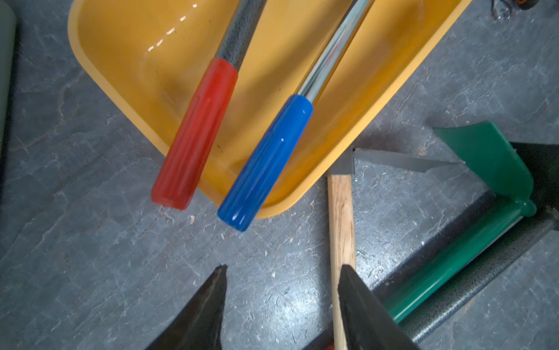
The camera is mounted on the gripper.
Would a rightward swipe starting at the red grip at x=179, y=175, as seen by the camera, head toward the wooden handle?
Yes.
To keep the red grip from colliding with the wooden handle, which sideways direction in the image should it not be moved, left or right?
Right.
